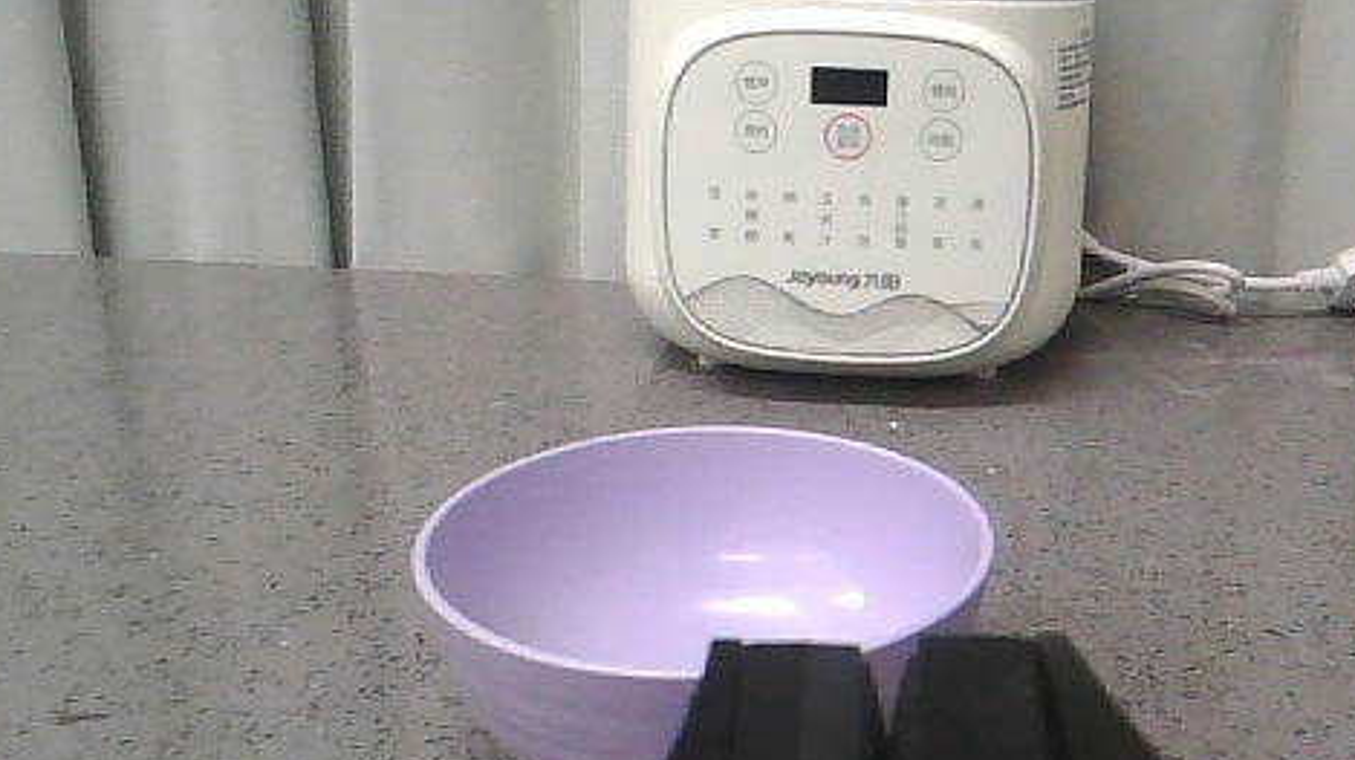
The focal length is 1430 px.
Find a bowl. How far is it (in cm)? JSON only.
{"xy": [582, 573], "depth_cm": 37.5}
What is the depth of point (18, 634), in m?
0.403
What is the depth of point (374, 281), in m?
0.763
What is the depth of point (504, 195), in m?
0.774
